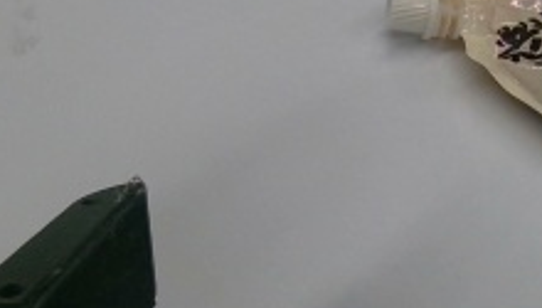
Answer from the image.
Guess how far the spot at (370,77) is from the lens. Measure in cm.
20.0 centimeters
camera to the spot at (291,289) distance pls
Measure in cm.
15.4 centimeters
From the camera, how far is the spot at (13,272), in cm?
7.0 centimeters
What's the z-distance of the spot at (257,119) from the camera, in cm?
19.6 centimeters
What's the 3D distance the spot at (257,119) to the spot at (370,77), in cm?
4.5 centimeters
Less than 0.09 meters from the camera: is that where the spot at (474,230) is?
No
